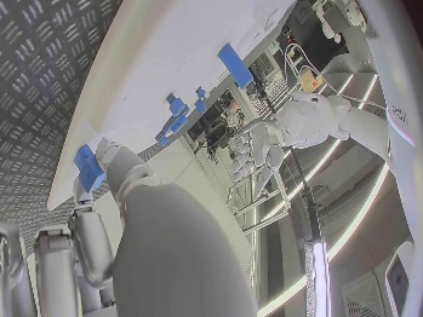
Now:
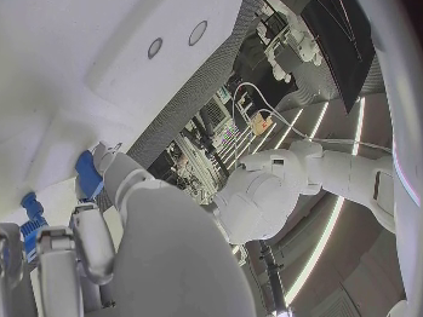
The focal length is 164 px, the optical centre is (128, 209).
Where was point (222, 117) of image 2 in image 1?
[272, 69]
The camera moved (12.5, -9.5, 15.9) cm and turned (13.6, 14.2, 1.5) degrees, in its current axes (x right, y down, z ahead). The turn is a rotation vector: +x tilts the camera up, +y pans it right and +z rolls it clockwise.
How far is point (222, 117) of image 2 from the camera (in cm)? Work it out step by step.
Match in image 1: (272, 69)
Lens distortion: too large to triangulate
Depth by eye: about 225.8 cm
